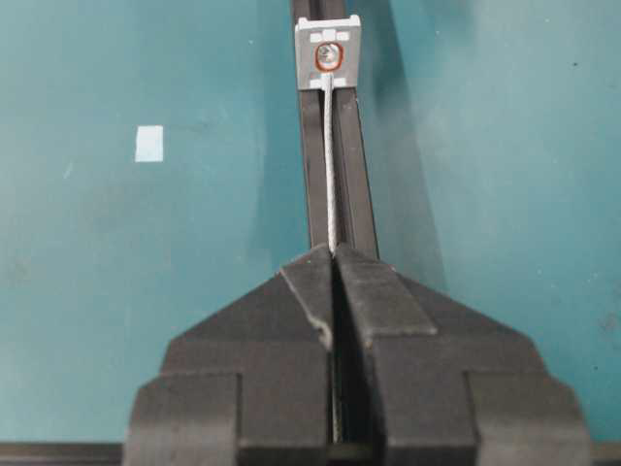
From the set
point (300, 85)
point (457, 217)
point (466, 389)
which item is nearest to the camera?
point (466, 389)

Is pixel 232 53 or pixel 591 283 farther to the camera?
pixel 232 53

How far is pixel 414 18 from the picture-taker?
28.1 cm

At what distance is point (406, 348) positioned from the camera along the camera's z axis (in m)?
0.082

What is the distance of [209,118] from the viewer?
0.252m

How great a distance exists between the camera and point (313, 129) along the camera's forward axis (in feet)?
0.672

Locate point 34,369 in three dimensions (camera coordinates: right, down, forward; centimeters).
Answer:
(-8.8, 4.1, 20.3)

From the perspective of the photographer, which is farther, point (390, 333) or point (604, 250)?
point (604, 250)

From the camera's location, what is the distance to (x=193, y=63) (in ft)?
0.872

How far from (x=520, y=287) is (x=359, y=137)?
77 mm

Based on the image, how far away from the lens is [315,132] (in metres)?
0.204

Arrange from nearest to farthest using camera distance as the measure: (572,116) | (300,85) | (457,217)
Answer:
(300,85), (457,217), (572,116)

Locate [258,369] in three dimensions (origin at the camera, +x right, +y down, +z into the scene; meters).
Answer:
(-0.006, 0.015, 0.076)

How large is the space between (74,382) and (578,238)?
180mm

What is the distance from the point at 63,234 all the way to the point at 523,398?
0.628ft

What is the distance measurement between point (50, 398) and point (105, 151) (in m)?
0.096

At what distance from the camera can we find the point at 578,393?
0.658 ft

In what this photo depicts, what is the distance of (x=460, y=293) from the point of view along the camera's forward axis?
21.7 centimetres

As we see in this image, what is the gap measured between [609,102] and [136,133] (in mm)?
192

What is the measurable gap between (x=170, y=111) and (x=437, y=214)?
0.113 m

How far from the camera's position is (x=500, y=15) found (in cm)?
28.2

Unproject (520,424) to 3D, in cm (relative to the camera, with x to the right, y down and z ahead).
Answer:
(2.4, 2.0, 7.0)
